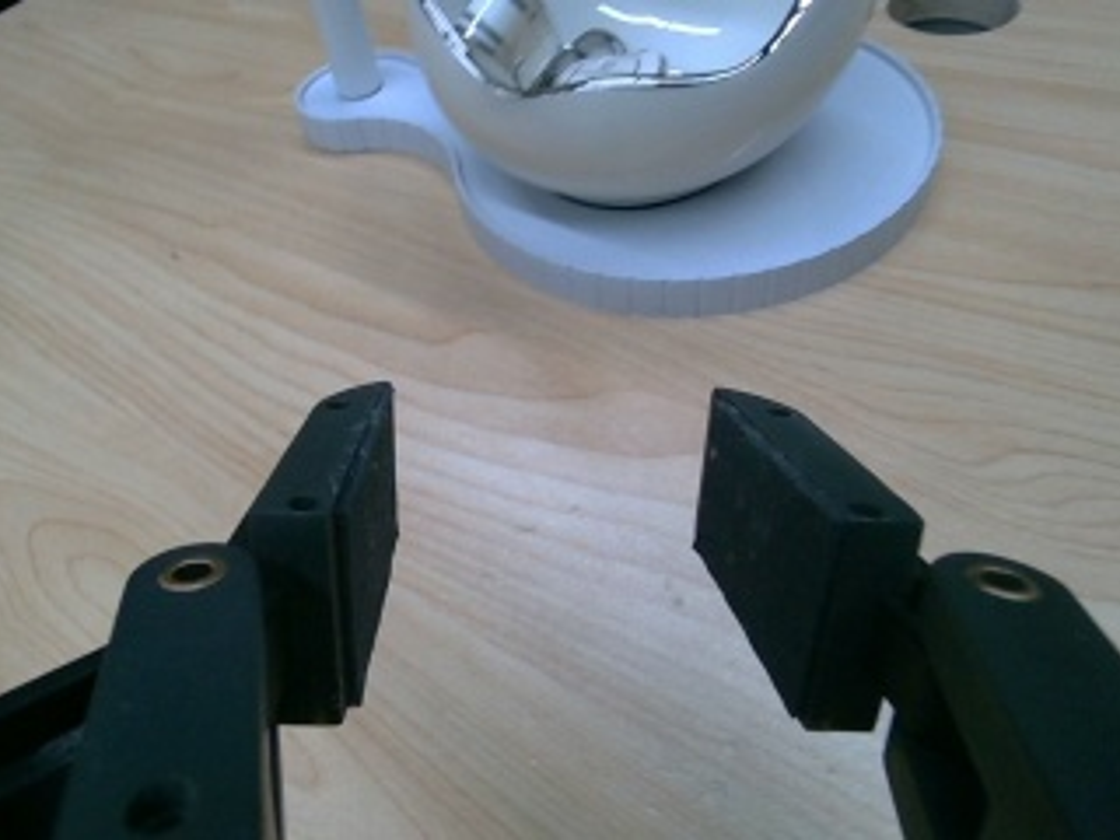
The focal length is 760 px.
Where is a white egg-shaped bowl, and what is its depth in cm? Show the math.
Pixel: (631, 138)
Endpoints: (439, 103), (817, 103)
Span in pixels = 817 - 439 = 378 px
True span ~ 10.6 cm
Distance from the camera = focal length * true span / span in pixels = 760 * 10.6 / 378 = 21.3 cm
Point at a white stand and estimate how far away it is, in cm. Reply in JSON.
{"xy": [743, 246], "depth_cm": 22.9}
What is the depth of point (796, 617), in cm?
8.2
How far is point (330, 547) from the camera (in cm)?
7.6
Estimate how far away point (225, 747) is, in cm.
5.2
